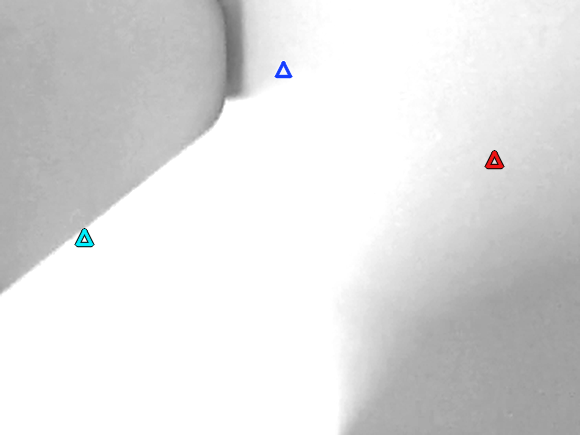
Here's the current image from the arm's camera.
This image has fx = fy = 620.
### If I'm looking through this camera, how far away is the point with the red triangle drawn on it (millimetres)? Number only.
64

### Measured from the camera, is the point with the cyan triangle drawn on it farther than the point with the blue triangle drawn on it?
yes

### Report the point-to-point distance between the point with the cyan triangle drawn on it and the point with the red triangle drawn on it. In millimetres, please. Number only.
77

